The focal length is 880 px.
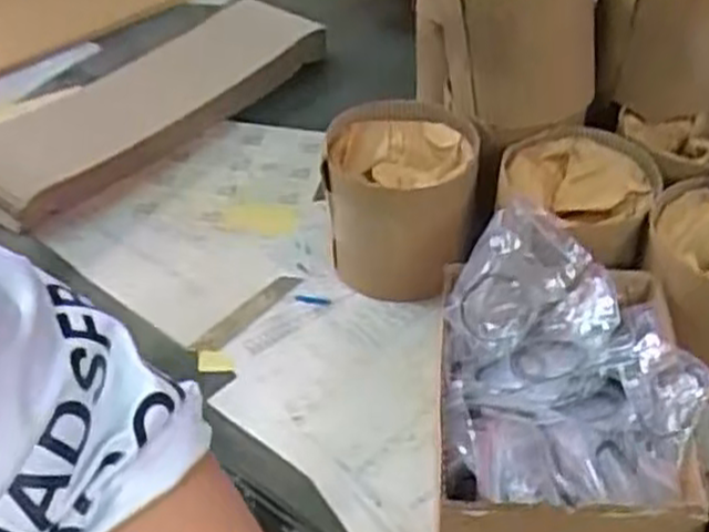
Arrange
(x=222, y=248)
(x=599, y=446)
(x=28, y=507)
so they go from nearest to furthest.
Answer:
(x=28, y=507) < (x=599, y=446) < (x=222, y=248)

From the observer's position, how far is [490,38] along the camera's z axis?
70.1 cm

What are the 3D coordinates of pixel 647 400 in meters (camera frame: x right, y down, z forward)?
(0.176, 0.081, 0.523)

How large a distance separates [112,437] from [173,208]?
553 mm

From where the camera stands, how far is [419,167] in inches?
27.87

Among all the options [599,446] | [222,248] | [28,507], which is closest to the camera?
[28,507]

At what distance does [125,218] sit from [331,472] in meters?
0.321

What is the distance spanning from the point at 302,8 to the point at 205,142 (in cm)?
22.2

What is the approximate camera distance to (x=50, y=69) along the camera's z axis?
102.2cm

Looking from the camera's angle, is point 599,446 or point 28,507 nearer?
point 28,507

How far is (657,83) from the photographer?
0.672m

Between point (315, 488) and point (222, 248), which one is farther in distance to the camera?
point (222, 248)

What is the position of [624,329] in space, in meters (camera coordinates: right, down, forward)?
(0.172, 0.041, 0.556)

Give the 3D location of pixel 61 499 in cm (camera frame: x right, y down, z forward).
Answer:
(-8.0, 6.4, 24.7)

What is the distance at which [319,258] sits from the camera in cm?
73.6

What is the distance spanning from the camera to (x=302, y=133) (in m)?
0.883

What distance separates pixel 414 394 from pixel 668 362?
182mm

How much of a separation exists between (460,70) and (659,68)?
0.155m

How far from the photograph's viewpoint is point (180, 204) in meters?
0.789

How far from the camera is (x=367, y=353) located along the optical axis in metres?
0.674

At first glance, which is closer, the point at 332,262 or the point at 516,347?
the point at 516,347

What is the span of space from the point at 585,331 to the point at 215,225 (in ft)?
1.148

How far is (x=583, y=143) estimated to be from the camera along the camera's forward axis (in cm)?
68.3
